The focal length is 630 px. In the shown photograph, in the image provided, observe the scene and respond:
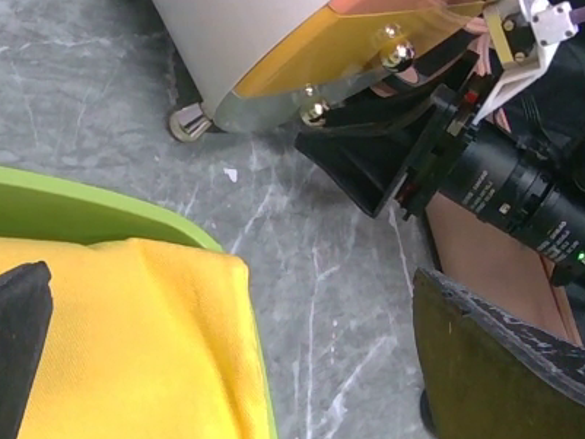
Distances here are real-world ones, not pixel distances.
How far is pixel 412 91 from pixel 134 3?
214 millimetres

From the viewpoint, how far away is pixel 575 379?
0.281 feet

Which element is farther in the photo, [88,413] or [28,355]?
[88,413]

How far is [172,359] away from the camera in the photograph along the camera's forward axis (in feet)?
0.938

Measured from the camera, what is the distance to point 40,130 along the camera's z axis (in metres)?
0.373

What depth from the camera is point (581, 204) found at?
1.280 feet

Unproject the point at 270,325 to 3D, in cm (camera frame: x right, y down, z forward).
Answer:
(-1.6, 7.4, 43.8)

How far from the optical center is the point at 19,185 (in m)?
0.265

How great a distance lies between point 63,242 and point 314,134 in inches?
8.57

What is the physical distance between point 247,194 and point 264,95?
10.6cm

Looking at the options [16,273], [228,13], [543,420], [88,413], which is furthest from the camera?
[228,13]

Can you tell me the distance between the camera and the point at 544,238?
400 millimetres

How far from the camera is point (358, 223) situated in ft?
1.774

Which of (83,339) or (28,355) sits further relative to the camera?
(83,339)

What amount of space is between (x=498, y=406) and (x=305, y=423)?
346mm

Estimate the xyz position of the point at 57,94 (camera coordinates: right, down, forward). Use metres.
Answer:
(-0.150, -0.080, 0.391)

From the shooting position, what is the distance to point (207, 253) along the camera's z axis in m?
0.306

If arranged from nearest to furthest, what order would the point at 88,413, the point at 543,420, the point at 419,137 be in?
1. the point at 543,420
2. the point at 88,413
3. the point at 419,137

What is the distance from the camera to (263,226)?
468 millimetres

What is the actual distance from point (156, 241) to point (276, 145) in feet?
0.725

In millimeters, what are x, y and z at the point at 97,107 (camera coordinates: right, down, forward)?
(-129, -74, 407)

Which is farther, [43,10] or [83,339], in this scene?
[43,10]

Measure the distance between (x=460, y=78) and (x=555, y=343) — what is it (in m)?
0.348
